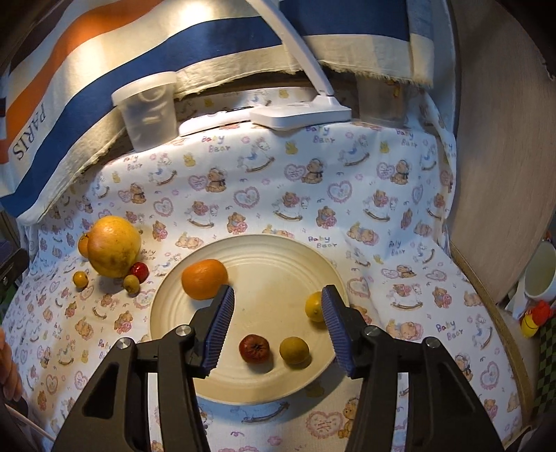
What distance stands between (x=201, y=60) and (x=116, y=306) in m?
0.357

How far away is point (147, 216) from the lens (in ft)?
0.989

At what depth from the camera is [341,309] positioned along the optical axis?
0.091 metres

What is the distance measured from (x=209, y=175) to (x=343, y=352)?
261 mm

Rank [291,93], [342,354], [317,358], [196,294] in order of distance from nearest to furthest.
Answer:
[342,354]
[317,358]
[196,294]
[291,93]

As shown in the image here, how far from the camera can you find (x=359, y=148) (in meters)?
0.255

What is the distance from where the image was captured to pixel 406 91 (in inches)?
8.26

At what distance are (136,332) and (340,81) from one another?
0.430m

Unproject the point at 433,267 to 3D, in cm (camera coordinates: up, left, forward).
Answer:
(-4.8, -23.2, 25.5)

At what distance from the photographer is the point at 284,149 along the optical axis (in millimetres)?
254

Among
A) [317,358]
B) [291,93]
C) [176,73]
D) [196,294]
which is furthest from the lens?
[291,93]

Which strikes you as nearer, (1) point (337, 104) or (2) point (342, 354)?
(2) point (342, 354)

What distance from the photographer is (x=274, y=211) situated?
309mm

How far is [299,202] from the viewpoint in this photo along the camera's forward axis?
30.3 cm

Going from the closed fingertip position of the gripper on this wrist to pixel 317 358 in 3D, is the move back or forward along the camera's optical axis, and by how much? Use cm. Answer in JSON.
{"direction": "forward", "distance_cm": 2.2}

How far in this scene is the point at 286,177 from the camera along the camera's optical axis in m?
0.279

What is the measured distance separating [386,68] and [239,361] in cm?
33.7

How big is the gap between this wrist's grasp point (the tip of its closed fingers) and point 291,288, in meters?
0.097

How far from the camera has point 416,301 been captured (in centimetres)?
20.5

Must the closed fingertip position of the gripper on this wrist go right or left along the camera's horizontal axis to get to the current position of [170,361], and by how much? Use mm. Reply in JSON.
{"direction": "left", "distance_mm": 38}

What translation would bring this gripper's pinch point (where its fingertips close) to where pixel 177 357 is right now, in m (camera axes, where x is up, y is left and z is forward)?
(-0.006, 0.036, -0.070)

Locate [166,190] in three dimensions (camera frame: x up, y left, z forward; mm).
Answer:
(64, 163, 277)

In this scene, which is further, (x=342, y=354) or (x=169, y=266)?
(x=169, y=266)

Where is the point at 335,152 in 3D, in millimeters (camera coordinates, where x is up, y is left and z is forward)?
(107, -74, 258)

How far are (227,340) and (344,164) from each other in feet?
0.839

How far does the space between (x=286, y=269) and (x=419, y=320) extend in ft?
0.549
